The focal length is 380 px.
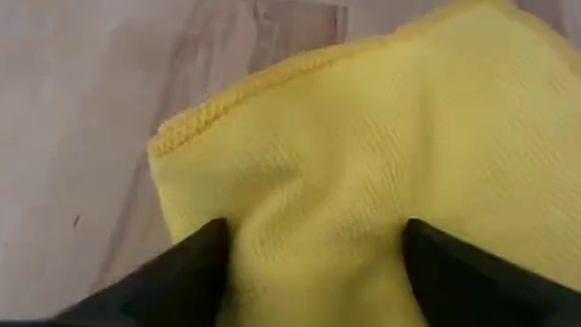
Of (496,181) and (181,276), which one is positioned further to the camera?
(496,181)

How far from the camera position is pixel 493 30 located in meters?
0.129

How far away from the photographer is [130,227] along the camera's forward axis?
0.094 metres

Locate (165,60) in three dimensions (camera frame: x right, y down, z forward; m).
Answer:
(-0.038, -0.032, 0.118)

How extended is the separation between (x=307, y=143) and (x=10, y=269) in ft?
0.266

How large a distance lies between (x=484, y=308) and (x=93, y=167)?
0.098 meters

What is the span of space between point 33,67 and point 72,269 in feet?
0.214

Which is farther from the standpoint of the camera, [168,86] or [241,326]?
[168,86]

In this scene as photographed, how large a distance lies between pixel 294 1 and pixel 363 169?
0.064m

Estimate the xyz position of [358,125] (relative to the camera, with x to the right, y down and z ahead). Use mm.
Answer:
(20, -11, 112)

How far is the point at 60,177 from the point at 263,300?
63 mm

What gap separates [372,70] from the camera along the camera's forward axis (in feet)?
0.397

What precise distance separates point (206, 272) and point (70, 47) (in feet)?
0.284

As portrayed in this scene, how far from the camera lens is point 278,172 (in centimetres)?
10.2

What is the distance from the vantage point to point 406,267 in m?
0.102

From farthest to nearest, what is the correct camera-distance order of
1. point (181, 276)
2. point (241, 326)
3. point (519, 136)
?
point (519, 136)
point (241, 326)
point (181, 276)

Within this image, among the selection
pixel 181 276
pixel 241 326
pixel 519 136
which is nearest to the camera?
pixel 181 276

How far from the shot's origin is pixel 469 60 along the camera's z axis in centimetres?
12.5

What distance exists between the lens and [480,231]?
0.102 m

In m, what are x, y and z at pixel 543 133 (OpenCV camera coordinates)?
(0.074, -0.009, 0.113)

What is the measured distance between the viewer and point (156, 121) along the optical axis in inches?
4.29

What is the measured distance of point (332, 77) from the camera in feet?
0.390
